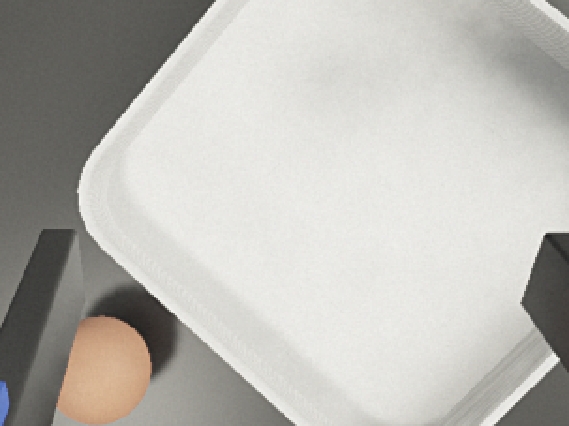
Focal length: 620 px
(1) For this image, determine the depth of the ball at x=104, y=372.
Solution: about 208 mm
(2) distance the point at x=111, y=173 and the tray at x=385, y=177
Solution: about 106 mm
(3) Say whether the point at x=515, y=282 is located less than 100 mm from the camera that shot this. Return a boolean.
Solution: false
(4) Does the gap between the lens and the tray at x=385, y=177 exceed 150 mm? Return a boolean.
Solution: true
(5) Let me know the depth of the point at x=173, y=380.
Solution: about 246 mm
